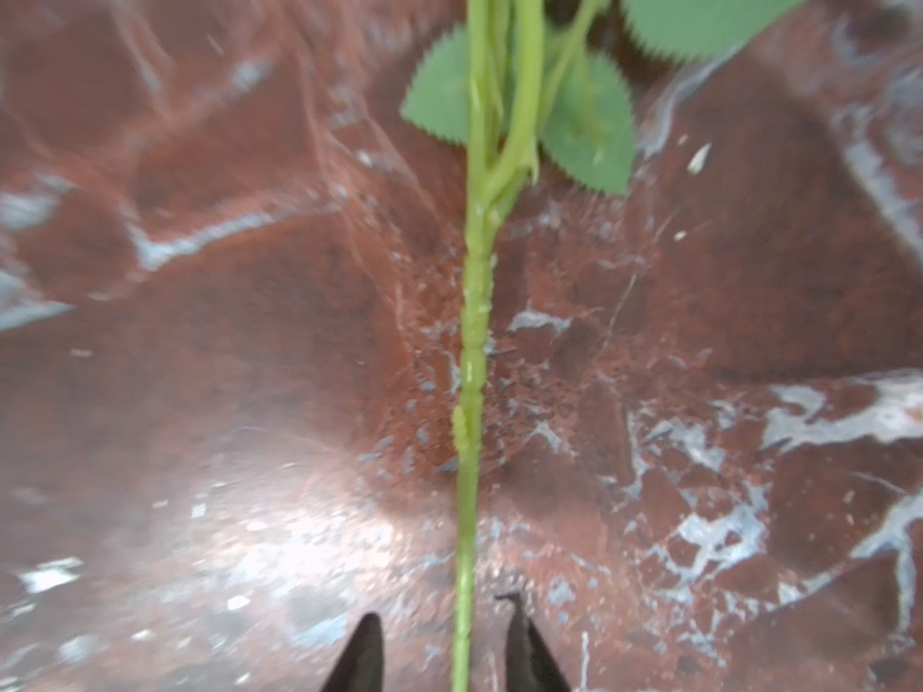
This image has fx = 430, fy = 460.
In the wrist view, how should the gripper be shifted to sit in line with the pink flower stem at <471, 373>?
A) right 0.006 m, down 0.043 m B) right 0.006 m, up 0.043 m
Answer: B)
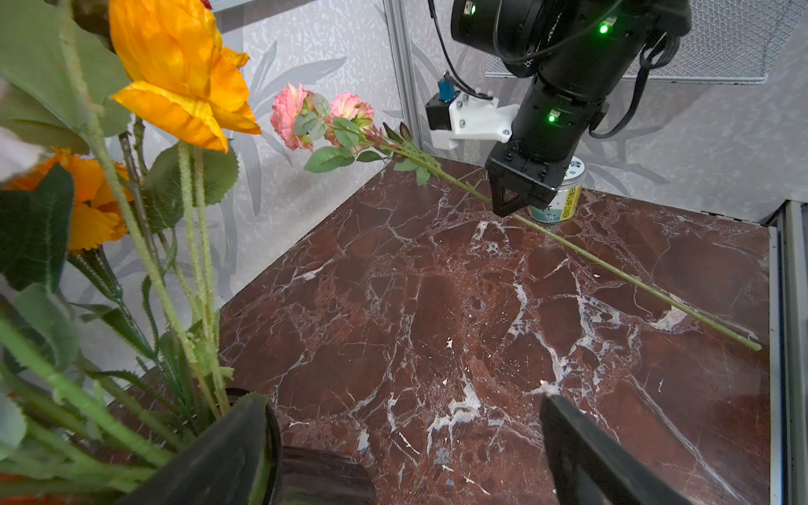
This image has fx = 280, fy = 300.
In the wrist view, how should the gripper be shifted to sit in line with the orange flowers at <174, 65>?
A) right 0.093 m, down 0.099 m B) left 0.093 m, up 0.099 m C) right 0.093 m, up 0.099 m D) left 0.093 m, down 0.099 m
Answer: B)
